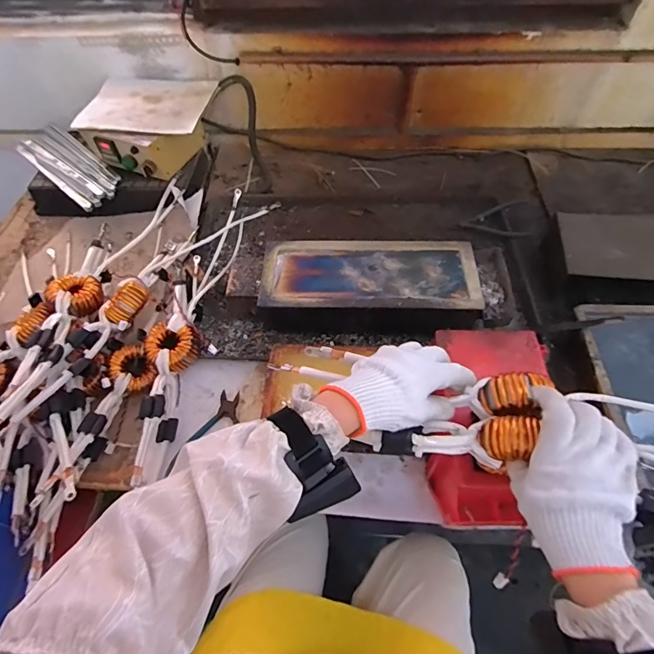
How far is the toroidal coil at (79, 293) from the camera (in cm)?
67.7
